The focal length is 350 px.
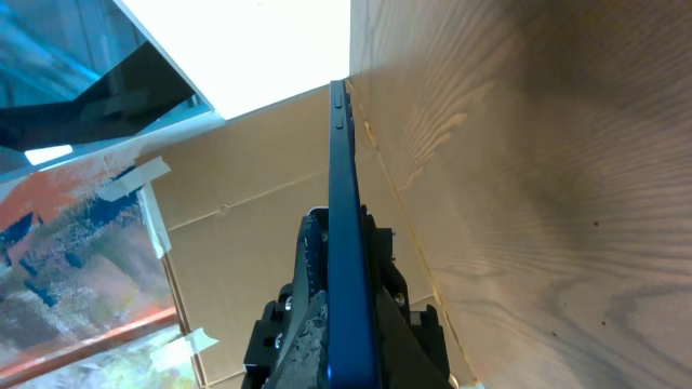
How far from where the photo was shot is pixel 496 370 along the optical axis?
58.4cm

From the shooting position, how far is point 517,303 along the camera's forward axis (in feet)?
1.369

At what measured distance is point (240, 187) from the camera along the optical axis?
0.866 meters

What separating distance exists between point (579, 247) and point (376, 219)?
1.916 feet

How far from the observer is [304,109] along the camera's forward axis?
0.905 m

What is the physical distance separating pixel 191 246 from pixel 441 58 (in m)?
0.710

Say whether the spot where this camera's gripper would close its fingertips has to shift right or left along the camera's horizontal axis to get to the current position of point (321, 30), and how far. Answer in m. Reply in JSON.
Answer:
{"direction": "left", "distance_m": 0.042}

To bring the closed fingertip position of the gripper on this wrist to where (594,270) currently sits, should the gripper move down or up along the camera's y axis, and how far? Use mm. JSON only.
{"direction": "down", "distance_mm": 25}

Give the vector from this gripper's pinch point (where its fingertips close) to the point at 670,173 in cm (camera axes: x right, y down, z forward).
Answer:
(17.4, -4.5, 8.9)

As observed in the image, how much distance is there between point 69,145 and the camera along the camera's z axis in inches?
34.37

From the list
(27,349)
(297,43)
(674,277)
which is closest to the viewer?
(674,277)

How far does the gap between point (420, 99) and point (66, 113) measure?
30.23 inches

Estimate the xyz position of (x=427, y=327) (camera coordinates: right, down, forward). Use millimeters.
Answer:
(47, 74, 192)

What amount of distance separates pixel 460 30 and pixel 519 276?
0.268m

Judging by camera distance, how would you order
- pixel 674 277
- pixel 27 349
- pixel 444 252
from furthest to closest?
pixel 27 349, pixel 444 252, pixel 674 277

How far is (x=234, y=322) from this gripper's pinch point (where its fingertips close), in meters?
0.796

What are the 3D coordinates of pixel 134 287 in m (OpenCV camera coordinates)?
(-0.492, 0.225, 0.823)

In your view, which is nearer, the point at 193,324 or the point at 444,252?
the point at 444,252

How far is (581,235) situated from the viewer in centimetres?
26.8

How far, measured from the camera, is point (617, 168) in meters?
0.214

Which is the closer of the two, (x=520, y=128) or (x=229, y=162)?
(x=520, y=128)

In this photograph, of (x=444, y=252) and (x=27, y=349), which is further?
(x=27, y=349)

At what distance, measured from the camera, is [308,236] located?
5.26 inches

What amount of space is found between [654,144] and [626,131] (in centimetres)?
1.7

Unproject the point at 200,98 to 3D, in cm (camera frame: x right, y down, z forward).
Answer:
(-34.5, -22.9, 84.8)

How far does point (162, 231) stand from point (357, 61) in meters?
0.611

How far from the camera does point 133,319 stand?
0.811 m
